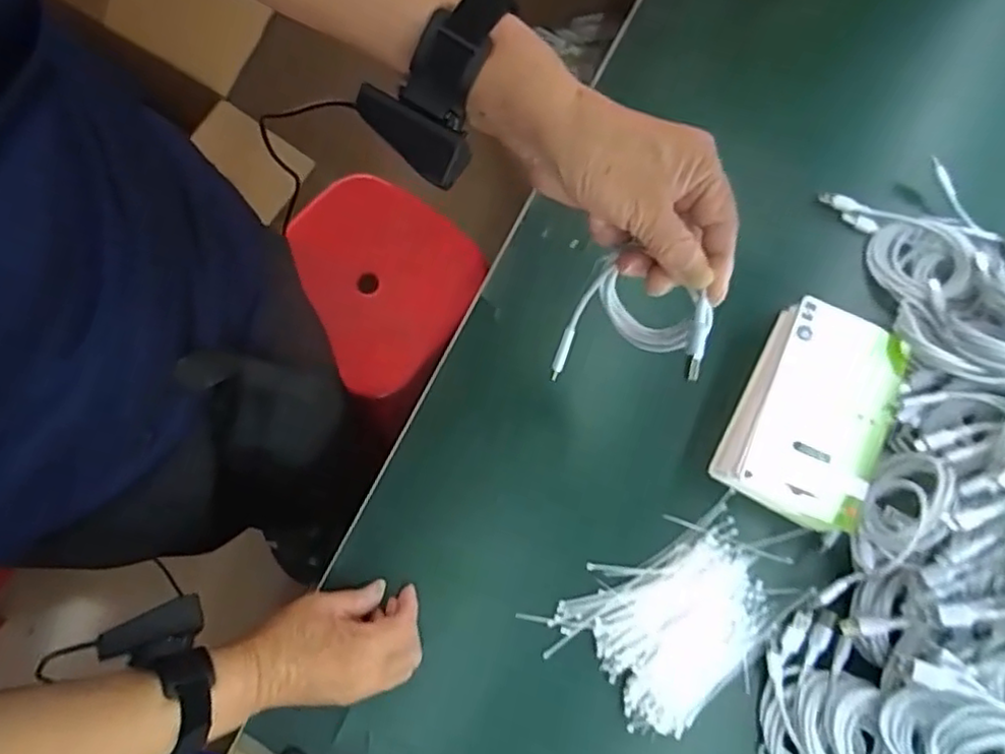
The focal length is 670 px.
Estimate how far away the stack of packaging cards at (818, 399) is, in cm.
58.7
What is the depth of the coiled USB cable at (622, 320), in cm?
43.2
